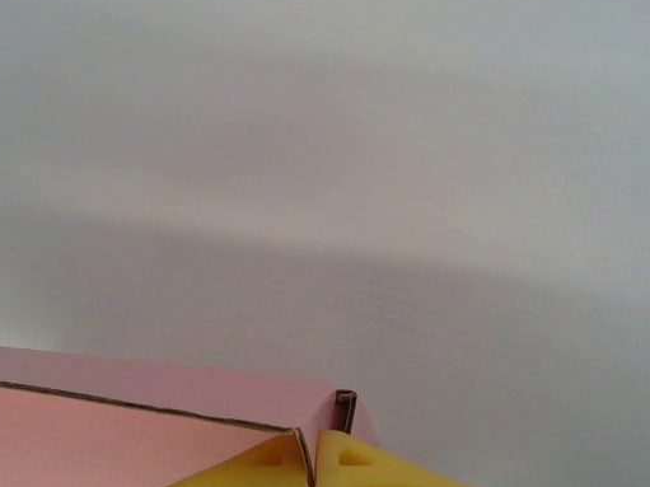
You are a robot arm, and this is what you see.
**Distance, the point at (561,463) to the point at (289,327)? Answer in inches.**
Around 4.6 in.

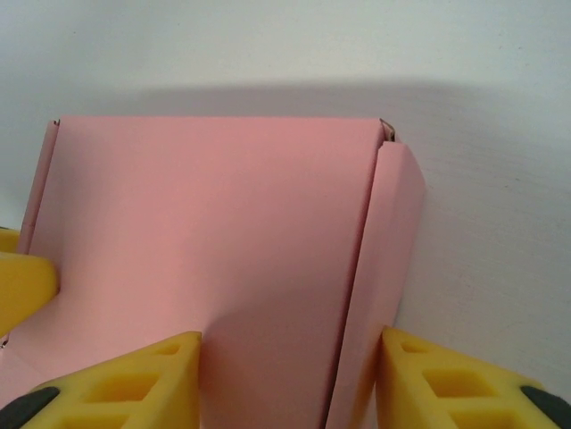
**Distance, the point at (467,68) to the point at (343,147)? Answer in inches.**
Around 2.2 in.

